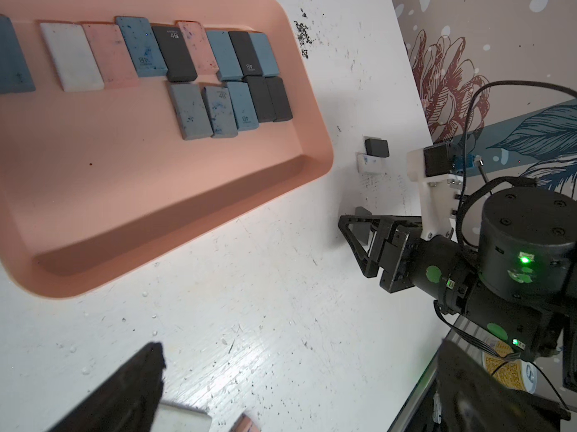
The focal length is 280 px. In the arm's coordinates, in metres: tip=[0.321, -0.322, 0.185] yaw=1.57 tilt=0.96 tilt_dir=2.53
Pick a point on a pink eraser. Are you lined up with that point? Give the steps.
Pink eraser: pixel (103, 35)
Going straight down, the gripper lands at: (162, 309)
Offset right in the image ~ -0.069 m
Offset up in the image ~ 0.192 m
Image right, in the arm's axes = (cos(yaw), sin(yaw)) = (cos(1.57), sin(1.57)) = (0.001, 1.000)
Image up, in the arm's axes = (-sin(yaw), cos(yaw)) = (-1.000, 0.001)
Move = offset right * image right + offset up * image up = -0.069 * (0.001, 1.000) + 0.192 * (-1.000, 0.001) = (-0.192, -0.069) m
Target = tip + move = (0.321, -0.322) + (-0.192, -0.069) = (0.129, -0.391) m
Distance to move = sqrt((-0.192)**2 + (-0.069)**2) = 0.204 m
Lined up (within 0.02 m)? 0.204 >= 0.02, so no
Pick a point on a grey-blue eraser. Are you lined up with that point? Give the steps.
Grey-blue eraser: pixel (134, 26)
Going straight down, the gripper lands at: (162, 309)
Offset right in the image ~ -0.051 m
Offset up in the image ~ 0.210 m
Image right, in the arm's axes = (cos(yaw), sin(yaw)) = (cos(1.57), sin(1.57)) = (0.001, 1.000)
Image up, in the arm's axes = (-sin(yaw), cos(yaw)) = (-1.000, 0.001)
Move = offset right * image right + offset up * image up = -0.051 * (0.001, 1.000) + 0.210 * (-1.000, 0.001) = (-0.210, -0.051) m
Target = tip + move = (0.321, -0.322) + (-0.210, -0.051) = (0.111, -0.373) m
Distance to move = sqrt((-0.210)**2 + (-0.051)**2) = 0.216 m
Lined up (within 0.02 m)? 0.216 >= 0.02, so no
